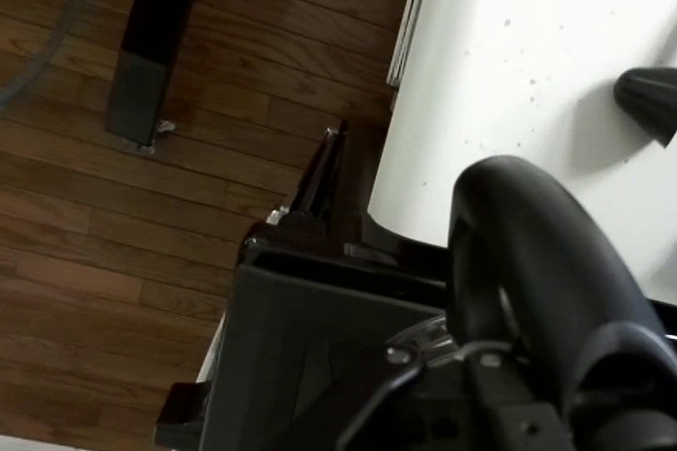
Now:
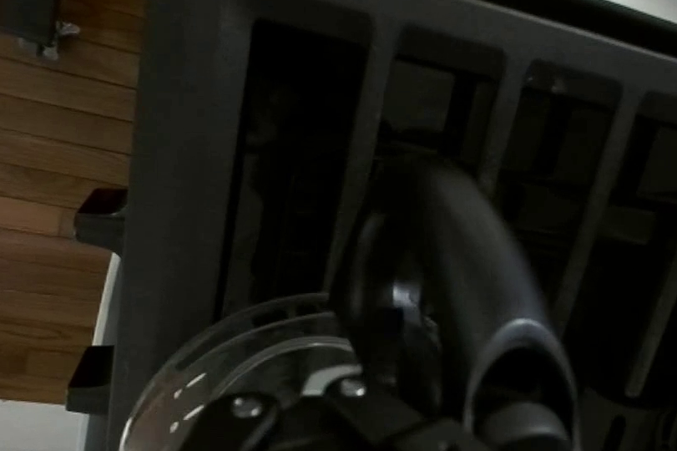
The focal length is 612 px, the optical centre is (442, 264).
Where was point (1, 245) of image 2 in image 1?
[88, 310]
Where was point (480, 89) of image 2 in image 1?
hidden
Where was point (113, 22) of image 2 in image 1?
[204, 119]
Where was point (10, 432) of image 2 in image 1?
out of view
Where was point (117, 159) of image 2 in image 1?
[195, 238]
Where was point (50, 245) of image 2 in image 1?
[130, 312]
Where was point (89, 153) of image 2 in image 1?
[172, 232]
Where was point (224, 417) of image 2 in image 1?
on the gripper
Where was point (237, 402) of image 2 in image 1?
on the gripper
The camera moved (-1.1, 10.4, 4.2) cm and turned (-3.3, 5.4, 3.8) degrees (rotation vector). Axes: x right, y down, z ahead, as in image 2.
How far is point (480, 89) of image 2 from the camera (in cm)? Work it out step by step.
Match in image 1: hidden, so can't triangulate
Depth ~ 23.8 cm
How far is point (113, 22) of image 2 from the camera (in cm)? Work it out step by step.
Match in image 1: (204, 119)
Lens distortion: small
Corrected for the turn = (204, 119) rotated by (3.3, -5.4, -3.8) degrees = (120, 93)
Shift in y = 93 - 22 = 71 px
Pixels from centre = 93 - 264 = -171 px
Depth = (focal length * move down - pixels from centre * move ahead) / shift = (612 * 10.4 - (-171) * 4.2) / 71 = (6364.8 - (-718.2)) / 71 = 7083 / 71 = 99.8 cm
